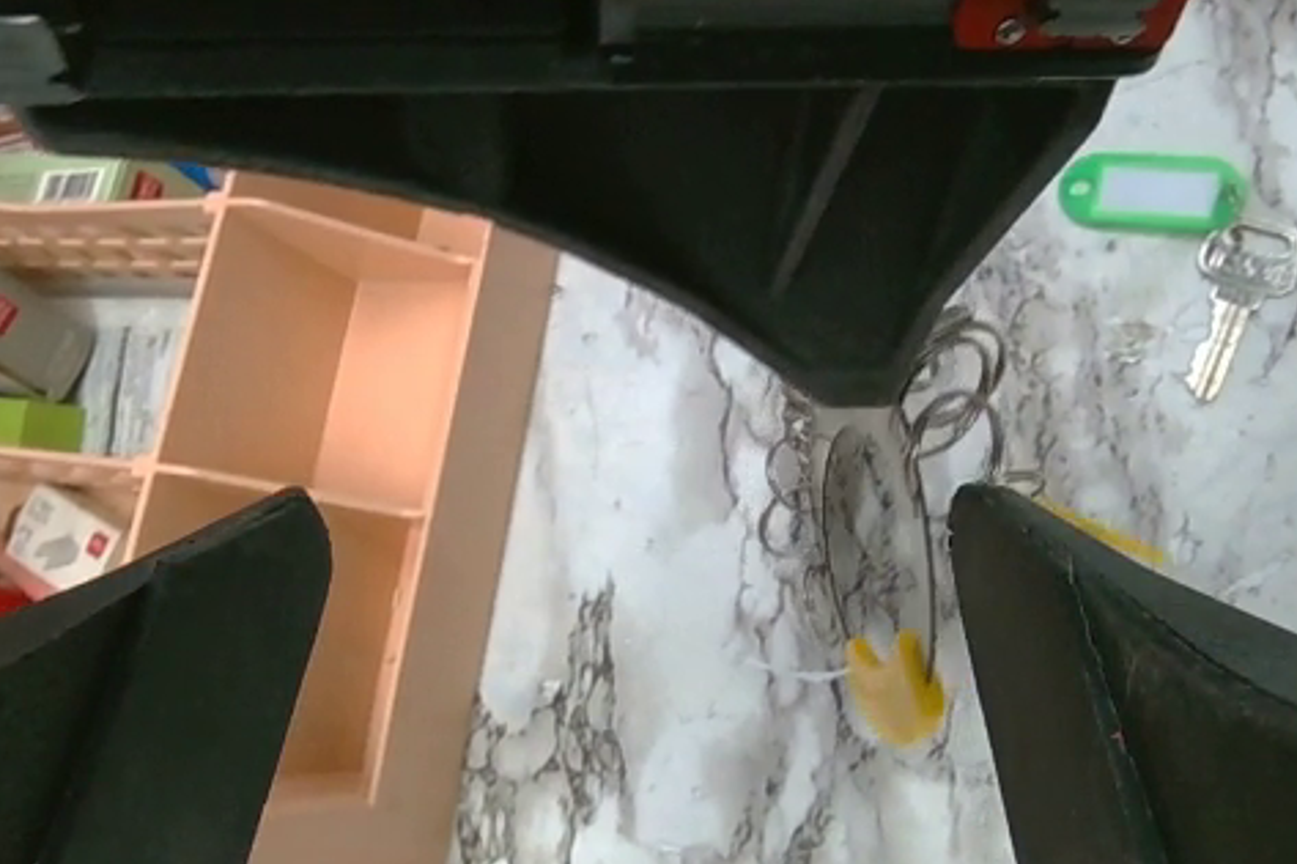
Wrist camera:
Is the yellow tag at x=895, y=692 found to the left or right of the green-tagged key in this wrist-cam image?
Left.

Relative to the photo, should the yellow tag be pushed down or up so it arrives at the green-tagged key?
Up.

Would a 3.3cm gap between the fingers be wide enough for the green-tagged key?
Yes.

